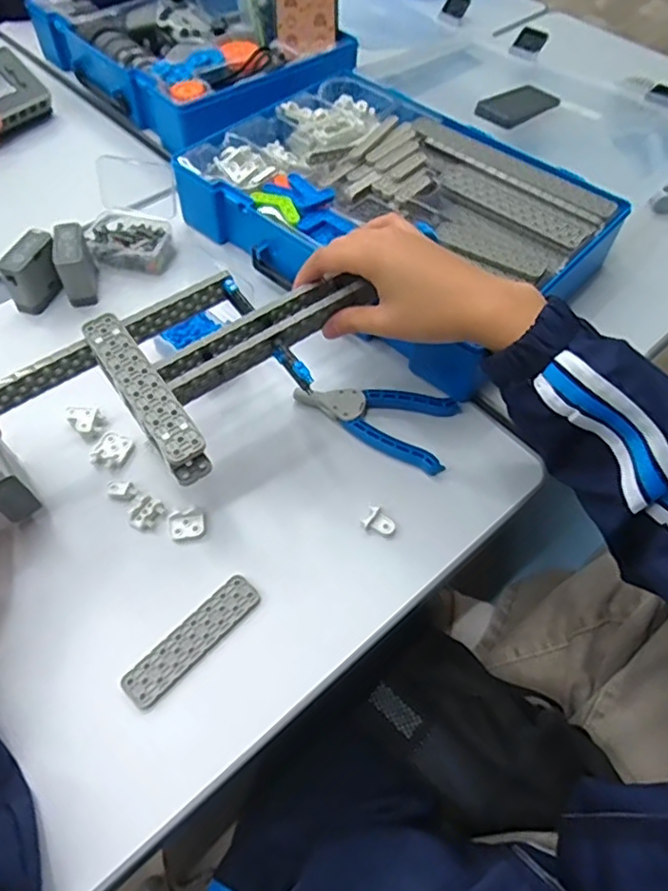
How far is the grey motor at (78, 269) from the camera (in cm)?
56.6
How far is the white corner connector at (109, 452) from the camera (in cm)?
48.1
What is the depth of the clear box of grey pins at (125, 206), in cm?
61.5
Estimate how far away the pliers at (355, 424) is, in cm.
50.9
